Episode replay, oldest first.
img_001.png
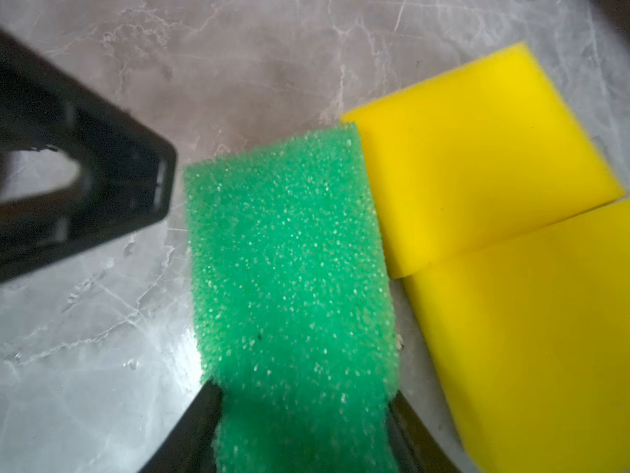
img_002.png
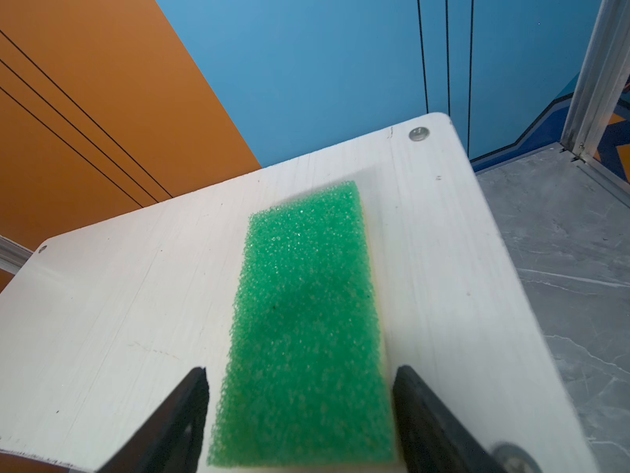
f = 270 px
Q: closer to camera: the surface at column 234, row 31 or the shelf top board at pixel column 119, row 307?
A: The shelf top board at pixel column 119, row 307
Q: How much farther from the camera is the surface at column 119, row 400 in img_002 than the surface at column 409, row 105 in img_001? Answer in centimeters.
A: 3.5 cm
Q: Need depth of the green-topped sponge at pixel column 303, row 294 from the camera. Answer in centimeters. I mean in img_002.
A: 11.9 cm
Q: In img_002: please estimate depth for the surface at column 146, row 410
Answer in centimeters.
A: 13.9 cm
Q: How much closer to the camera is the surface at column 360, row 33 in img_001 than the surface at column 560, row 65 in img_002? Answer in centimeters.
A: 30.2 cm
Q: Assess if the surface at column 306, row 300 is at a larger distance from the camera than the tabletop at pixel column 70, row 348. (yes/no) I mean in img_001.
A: No
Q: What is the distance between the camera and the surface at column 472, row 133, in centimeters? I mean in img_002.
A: 52.8 cm
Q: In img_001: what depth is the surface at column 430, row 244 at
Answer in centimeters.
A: 10.3 cm
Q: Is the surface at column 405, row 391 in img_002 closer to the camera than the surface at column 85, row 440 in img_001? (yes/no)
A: Yes
